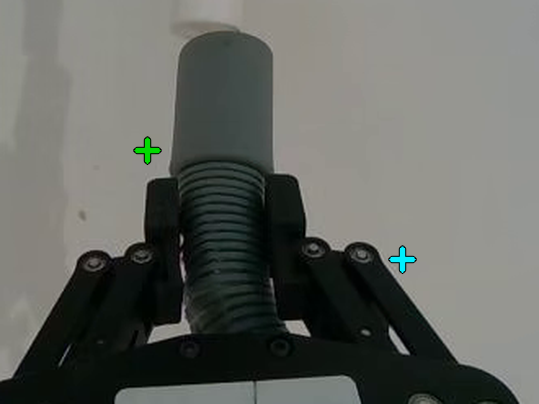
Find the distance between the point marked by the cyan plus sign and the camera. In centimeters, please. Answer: 38.3 centimetres
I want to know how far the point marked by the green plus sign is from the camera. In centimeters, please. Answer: 30.7 centimetres
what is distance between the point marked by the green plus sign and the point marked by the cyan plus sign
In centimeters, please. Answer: 16.4 centimetres
